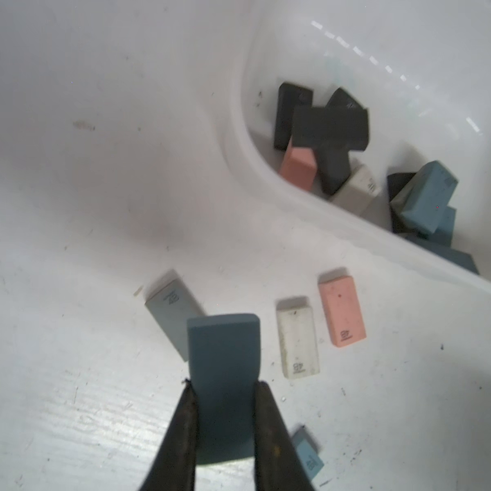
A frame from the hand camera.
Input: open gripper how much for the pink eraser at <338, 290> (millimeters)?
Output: I'd estimate 27 millimeters.
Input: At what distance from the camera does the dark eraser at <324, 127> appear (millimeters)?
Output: 168 millimeters from the camera.
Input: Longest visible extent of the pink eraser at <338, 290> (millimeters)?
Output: 45 millimeters.
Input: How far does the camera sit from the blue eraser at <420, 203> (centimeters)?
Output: 19.2 centimeters from the camera.
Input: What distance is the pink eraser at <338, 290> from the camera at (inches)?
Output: Around 7.9 inches.
